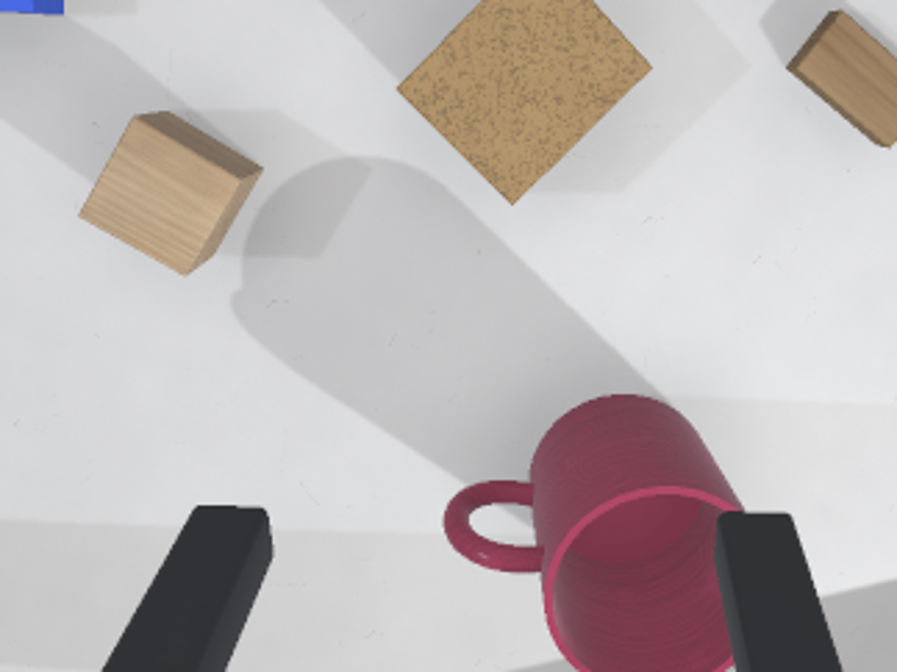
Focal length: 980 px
Query: How far must the end effector travel sideways and vertically to aim directly at the mug? Round it. Answer in a sentence.
Result: The planar move that aligns the end effector with the mug is 0.04 metres to the right and 0.20 metres down.
Query: The cube located at (170, 190): how far in front of the fingers, along the direction the hand points? Round it. Answer in a sentence.
Result: The forward offset of the cube located at (170, 190) from the gripper's fingertips along the approach axis is 0.22 metres.
Query: How far is the box located at (526, 76) from the end of the gripper fingers? Round it. Answer in a sentence.
Result: The gap from the gripper tips to the box located at (526, 76) is around 0.24 metres.
Query: to reach point (681, 562) the gripper should move how much each direction in its frame
Round it. Answer in a sentence.
Result: Relative to the gripper's fingertips, point (681, 562) is positioned 0.06 metres to the right, 0.19 metres down and 0.23 metres forward.
Query: In the wrist cam, what up/down offset separates the end effector's pointing axis from point (895, 584)? Round it. Answer in a sentence.
Result: Viewed through the wrist-mounted camera, point (895, 584) is displaced vertically from the gripper's boresight by 0.23 metres down.
Query: How much left-right adjustment before the fingers are lined up with the block located at (859, 79)? Round it. Answer in a sentence.
Result: With respect to the gripper tips, the lateral displacement of the block located at (859, 79) is 0.13 metres to the right.
Query: In the approach direction, what's the distance between the fingertips and the mug? Round it. Answer in a sentence.
Result: The gripper's remaining advance to be level with the mug is 0.24 metres.
Query: Determine the left-right offset of the cube located at (170, 190) from the fingertips. Round it. Answer in a sentence.
Result: Relative to the jaws, the side-to-side position of the cube located at (170, 190) is 0.13 metres to the left.
